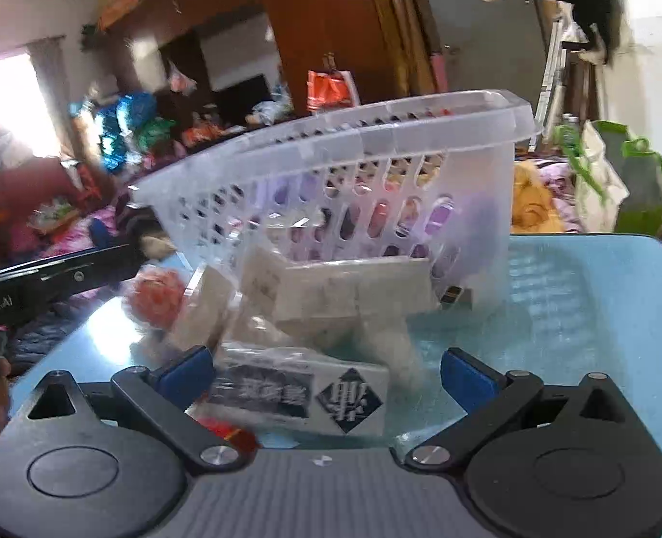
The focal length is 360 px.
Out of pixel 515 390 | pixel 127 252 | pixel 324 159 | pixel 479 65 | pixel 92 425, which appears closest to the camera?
pixel 92 425

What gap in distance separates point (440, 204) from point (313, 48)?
8.032ft

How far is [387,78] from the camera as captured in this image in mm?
2087

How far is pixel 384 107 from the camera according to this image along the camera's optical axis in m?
0.31

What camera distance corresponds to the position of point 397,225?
18.0cm

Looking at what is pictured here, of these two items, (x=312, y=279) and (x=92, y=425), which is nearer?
(x=92, y=425)

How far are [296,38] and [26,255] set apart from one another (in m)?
2.51

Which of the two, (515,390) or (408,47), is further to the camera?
(408,47)

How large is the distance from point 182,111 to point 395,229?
3309mm

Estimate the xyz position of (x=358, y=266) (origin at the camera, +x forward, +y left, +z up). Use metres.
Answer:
(0.166, -0.013, 0.001)

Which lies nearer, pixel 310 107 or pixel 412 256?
pixel 412 256

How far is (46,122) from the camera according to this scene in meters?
2.46

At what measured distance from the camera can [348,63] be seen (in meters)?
2.11

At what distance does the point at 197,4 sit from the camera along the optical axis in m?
2.15

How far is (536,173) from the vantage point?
906mm

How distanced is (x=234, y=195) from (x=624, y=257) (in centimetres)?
29.1

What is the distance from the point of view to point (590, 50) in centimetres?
81.2

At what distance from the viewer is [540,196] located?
2.765ft

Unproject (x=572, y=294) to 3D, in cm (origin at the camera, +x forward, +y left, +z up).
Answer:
(20.2, -16.2, -1.8)

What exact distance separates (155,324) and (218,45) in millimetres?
3457

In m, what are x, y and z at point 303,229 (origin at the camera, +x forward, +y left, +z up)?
(0.200, 0.016, 0.022)

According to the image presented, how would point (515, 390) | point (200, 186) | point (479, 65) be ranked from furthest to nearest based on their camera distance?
point (479, 65), point (200, 186), point (515, 390)

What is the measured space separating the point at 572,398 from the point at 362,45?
245.3 cm
